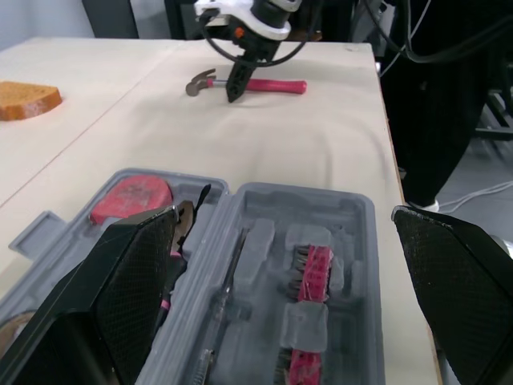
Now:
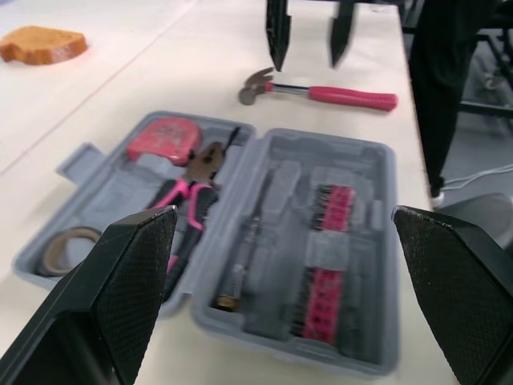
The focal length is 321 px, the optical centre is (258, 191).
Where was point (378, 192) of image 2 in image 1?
[358, 251]
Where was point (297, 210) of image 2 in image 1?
[273, 275]
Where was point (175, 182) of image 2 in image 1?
hidden
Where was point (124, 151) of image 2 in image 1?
[89, 216]
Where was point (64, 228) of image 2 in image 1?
[15, 313]
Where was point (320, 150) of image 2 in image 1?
[296, 204]
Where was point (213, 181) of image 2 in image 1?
[182, 247]
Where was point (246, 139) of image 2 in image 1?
[218, 195]
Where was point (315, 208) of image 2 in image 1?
[291, 272]
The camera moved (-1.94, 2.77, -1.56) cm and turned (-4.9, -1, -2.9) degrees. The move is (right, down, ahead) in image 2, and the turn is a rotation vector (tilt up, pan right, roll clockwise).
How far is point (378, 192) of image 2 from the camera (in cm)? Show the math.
Same point in image 1: (358, 251)
Lens distortion: small
Without the rotation = (358, 251) rotated by (4.9, 1, 2.9) degrees = (360, 228)
Parallax in y = 228 - 192 = 36 px
Pixels from centre = 228 - 191 = 37 px
Depth = (focal length * move down - pixels from centre * move ahead) / parallax = (321 * 2.77 - 37 * (-1.56)) / 36 = (889.17 - (-57.72)) / 36 = 946.89 / 36 = 26.3 cm
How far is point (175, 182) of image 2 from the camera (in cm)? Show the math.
Same point in image 1: hidden, so can't triangulate
Depth: about 26.4 cm
